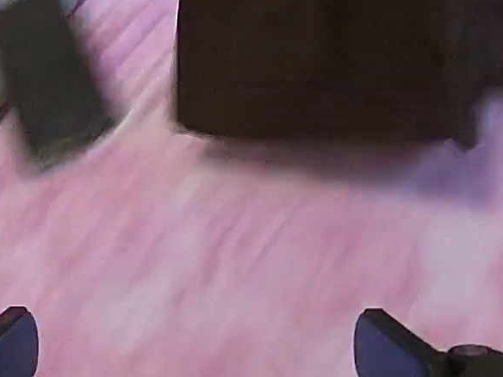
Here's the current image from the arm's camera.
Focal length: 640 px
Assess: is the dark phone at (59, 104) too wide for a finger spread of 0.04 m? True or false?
true

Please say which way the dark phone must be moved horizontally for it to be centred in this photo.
right

